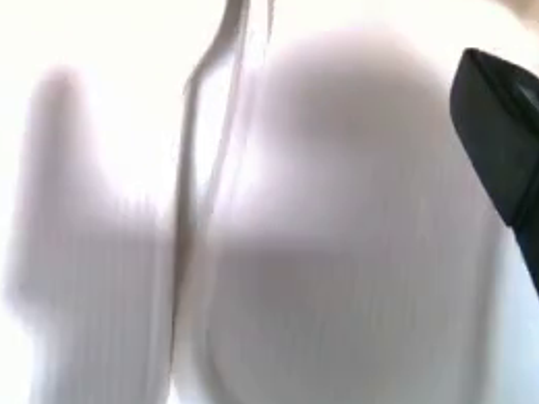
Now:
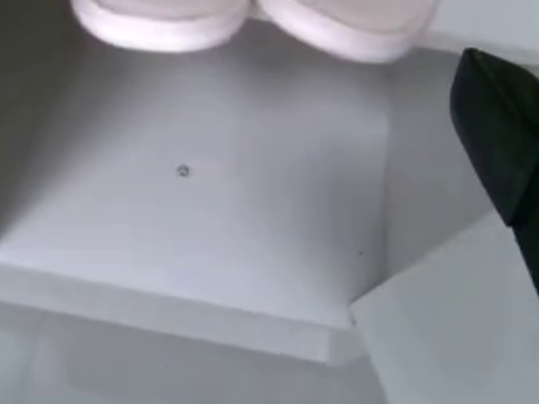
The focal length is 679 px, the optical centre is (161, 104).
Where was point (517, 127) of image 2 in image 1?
on the gripper
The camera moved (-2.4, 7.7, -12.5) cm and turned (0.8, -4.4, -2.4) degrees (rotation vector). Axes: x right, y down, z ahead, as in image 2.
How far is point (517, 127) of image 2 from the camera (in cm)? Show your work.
Match in image 1: it moves with the camera, so can't triangulate
Estimated depth ≈ 10.3 cm
